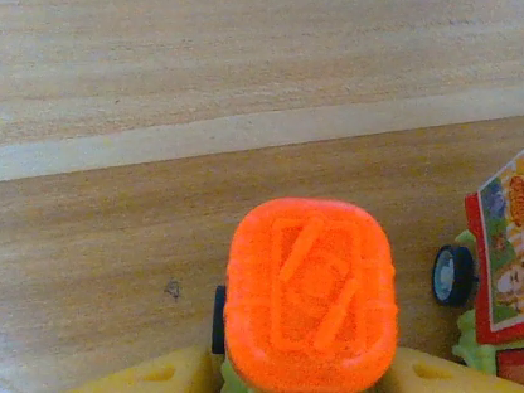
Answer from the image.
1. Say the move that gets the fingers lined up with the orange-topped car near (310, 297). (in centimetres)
0.2 cm to the right, then 3.0 cm up
